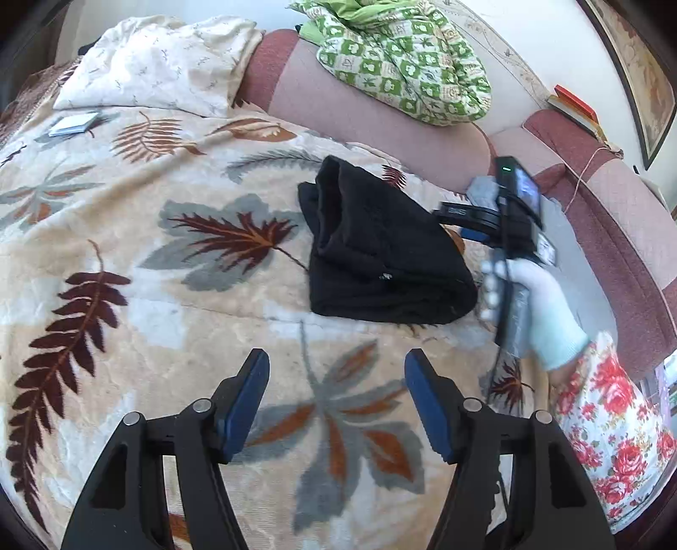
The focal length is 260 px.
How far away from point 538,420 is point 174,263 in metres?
0.242

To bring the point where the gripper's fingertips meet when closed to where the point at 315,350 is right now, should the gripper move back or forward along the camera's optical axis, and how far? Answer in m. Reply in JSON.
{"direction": "forward", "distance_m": 0.065}

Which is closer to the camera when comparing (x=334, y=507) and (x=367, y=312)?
(x=334, y=507)

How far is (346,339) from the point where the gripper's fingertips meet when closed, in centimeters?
8.5

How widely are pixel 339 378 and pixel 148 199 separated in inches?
9.71

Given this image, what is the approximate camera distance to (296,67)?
400 millimetres

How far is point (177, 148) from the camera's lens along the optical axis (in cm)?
24.4

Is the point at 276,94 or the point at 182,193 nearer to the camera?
the point at 182,193

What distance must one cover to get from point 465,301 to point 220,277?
0.254 metres

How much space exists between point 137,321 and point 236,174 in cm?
21.8

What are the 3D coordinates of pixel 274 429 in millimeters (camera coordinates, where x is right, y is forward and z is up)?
(-40, 145, -93)

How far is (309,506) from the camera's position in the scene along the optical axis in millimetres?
120

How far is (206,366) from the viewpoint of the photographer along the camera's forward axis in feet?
0.489

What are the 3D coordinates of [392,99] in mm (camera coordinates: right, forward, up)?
(120, 449, 400)

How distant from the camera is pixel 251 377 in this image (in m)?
0.095

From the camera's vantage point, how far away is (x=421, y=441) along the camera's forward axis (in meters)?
0.181

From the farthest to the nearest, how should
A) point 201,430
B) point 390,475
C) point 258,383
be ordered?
point 390,475 → point 258,383 → point 201,430

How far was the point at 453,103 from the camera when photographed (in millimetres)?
391

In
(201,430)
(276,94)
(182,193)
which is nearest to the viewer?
(201,430)

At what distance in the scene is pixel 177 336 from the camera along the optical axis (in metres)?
0.149

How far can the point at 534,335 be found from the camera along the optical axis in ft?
0.655

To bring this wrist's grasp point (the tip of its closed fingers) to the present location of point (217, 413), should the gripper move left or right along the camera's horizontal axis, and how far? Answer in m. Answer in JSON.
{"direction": "left", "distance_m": 0.039}

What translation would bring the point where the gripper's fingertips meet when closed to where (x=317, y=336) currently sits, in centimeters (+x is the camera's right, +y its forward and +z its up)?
(-1.5, 7.3, -0.6)

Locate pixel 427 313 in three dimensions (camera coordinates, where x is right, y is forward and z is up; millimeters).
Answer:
(96, 262, -30)

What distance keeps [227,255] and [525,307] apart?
286 mm

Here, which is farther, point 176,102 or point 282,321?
point 176,102

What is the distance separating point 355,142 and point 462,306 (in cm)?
45.3
